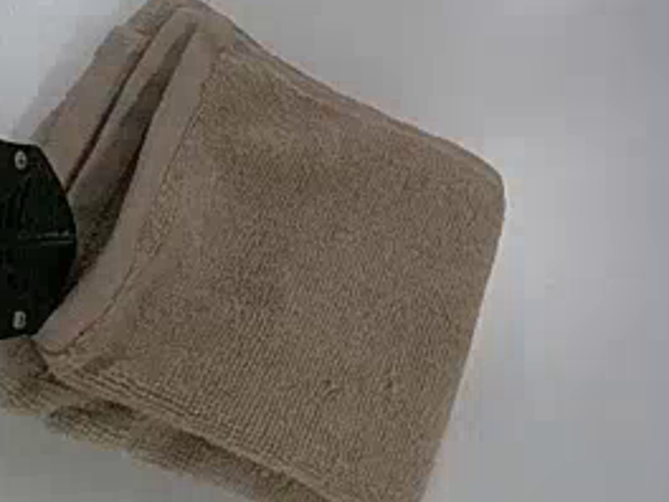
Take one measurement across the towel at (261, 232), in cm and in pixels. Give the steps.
Physical size ~ 17.4 cm
Endpoints: (172, 468), (318, 84)
Apparent size = sqrt((318 - 172)**2 + (468 - 84)**2) = 411 px
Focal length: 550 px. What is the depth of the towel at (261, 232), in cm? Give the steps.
Depth = focal length * physical size / apparent size = 550 * 17.4 / 411 = 23.3 cm
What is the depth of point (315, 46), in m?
0.307
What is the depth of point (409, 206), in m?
0.251
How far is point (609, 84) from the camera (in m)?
0.380
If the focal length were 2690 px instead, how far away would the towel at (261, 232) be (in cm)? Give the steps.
Depth = focal length * physical size / apparent size = 2690 * 17.4 / 411 = 113.9 cm
